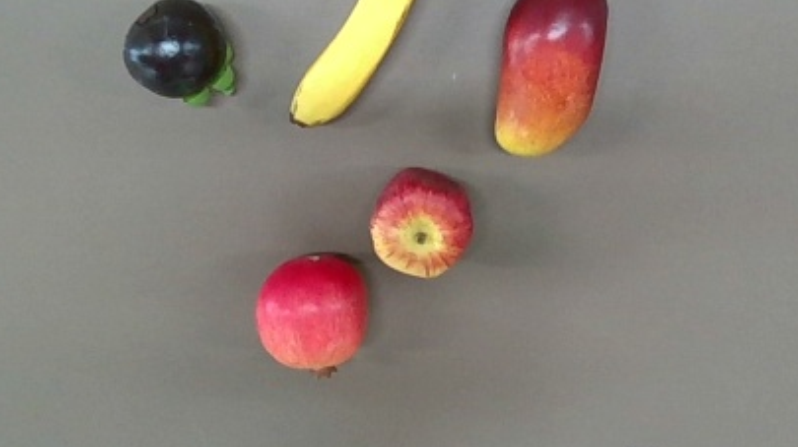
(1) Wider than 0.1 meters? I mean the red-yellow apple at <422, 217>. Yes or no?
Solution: No
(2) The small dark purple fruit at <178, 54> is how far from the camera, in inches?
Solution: 18.2 inches
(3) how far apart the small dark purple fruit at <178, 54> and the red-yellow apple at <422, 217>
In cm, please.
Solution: 18.0 centimeters
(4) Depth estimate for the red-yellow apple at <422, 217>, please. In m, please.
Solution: 0.482 meters
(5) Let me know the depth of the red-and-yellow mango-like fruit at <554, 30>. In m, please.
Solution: 0.453 meters
